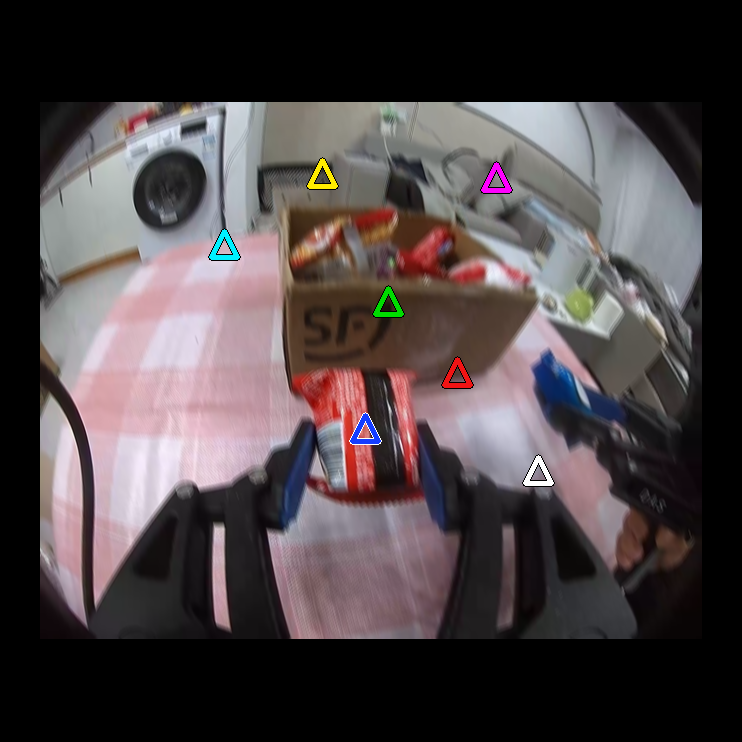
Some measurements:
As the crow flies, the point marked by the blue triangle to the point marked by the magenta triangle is 234.6 cm.
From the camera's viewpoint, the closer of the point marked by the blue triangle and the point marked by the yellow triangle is the point marked by the blue triangle.
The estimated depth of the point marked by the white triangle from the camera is 20.1 cm.
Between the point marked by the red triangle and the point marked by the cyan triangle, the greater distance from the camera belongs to the point marked by the cyan triangle.
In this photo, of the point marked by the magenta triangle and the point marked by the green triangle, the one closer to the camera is the point marked by the green triangle.
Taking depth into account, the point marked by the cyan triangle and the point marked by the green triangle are 42.2 cm apart.
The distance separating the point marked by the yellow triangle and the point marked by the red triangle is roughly 215.9 cm.
